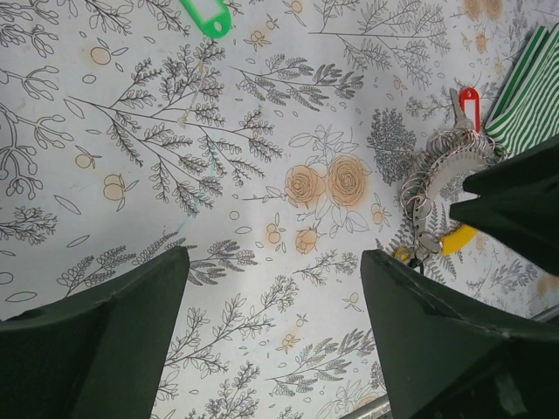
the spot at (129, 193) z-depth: 17.9cm
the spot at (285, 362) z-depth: 23.2cm
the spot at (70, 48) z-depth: 16.4cm
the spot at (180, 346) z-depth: 19.5cm
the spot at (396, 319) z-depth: 10.8cm
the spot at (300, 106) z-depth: 23.5cm
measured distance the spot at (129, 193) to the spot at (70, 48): 7.5cm
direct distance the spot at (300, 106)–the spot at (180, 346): 17.1cm
